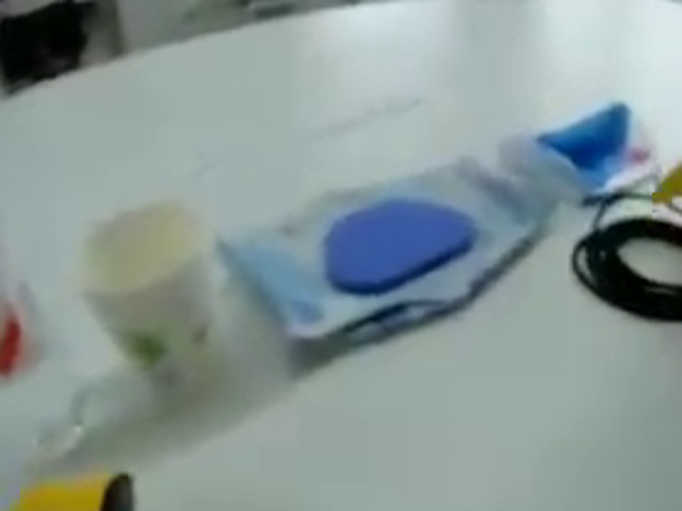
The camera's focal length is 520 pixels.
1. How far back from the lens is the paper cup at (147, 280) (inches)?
approx. 8.6 in
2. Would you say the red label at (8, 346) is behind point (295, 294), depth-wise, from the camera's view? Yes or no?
no
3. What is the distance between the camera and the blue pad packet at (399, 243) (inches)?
approx. 13.4 in
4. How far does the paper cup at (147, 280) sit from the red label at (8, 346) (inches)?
approx. 2.8 in
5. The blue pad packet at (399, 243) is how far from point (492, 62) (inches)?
approx. 19.4 in
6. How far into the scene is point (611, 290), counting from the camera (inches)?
approx. 11.6 in
